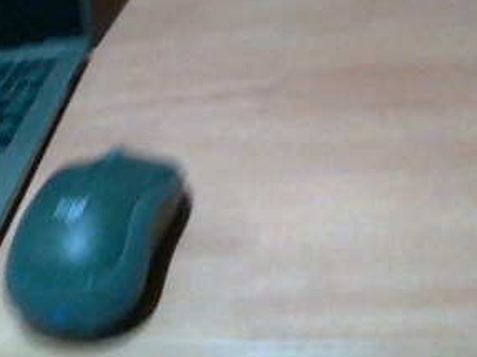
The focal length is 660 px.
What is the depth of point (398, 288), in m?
0.25
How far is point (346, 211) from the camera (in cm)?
28.5
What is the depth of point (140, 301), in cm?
26.1
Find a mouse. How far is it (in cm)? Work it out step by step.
Position in the image: (95, 241)
Endpoints: (46, 334), (129, 153)
Span in pixels = √((129 - 46)² + (334 - 153)²) = 199 px
Physical span ≈ 8.1 cm
Distance = focal length · physical span / span in pixels = 660 · 8.1 / 199 = 26.9 cm
